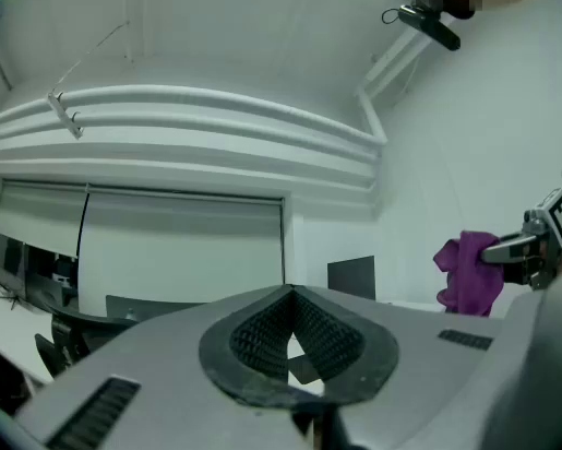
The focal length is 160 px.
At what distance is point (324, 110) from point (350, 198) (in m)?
1.129

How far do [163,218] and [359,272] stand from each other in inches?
61.48

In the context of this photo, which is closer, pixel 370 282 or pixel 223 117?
pixel 223 117

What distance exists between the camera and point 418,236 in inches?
49.26

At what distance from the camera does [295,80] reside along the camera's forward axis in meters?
1.589

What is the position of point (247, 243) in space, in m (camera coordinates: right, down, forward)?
(-0.274, 0.148, 1.333)

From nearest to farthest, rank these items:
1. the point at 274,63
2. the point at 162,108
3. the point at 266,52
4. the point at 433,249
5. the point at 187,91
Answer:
the point at 187,91 → the point at 162,108 → the point at 433,249 → the point at 266,52 → the point at 274,63

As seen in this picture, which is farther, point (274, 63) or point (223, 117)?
point (274, 63)

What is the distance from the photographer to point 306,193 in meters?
1.398

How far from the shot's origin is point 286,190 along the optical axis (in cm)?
131.9

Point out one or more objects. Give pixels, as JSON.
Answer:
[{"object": "cloth", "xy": [469, 273]}]

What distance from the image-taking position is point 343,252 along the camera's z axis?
1416 millimetres

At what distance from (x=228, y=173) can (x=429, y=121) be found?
197.4 centimetres

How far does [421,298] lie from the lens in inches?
45.57

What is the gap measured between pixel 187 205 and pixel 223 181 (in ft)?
1.211

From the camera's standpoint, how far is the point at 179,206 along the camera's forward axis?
1193 mm

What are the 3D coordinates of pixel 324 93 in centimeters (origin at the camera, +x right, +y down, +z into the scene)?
(57.2, -177.3, 175.8)

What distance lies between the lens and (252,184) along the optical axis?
1.220m
